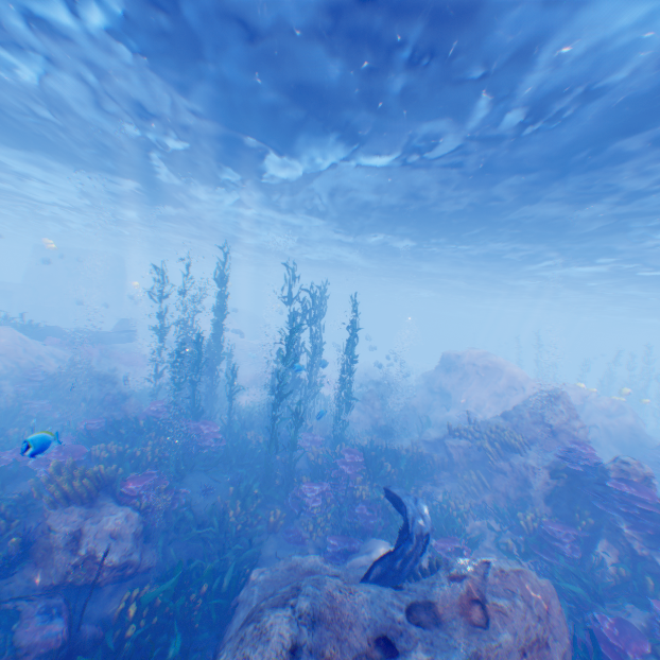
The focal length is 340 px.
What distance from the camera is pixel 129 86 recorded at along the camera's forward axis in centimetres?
1102

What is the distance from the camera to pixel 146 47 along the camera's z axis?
922 centimetres

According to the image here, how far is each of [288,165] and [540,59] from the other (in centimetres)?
988

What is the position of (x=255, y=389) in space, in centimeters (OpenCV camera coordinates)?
(-508, 409, 2308)

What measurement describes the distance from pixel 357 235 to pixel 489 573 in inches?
865

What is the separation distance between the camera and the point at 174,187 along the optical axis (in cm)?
1990

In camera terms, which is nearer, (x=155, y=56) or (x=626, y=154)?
(x=155, y=56)

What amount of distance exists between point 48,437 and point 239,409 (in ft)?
45.5

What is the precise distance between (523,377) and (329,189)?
52.0 ft

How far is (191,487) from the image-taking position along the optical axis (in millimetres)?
10630

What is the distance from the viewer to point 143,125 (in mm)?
13375

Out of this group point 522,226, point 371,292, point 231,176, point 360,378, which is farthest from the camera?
point 371,292

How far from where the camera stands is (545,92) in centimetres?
890

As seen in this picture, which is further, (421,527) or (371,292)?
(371,292)

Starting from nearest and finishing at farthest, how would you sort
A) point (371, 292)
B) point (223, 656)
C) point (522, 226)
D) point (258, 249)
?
1. point (223, 656)
2. point (522, 226)
3. point (258, 249)
4. point (371, 292)

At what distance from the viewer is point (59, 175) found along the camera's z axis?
20.6m

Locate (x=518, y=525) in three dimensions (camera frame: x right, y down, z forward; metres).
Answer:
(5.52, 5.74, 9.89)

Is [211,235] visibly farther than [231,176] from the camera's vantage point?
Yes

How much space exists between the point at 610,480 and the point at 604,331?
284 ft

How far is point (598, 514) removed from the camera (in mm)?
9418

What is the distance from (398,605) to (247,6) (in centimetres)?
1208

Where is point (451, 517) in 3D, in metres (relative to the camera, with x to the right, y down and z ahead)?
(3.86, 5.95, 10.73)

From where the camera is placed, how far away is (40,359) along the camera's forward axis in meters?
17.7
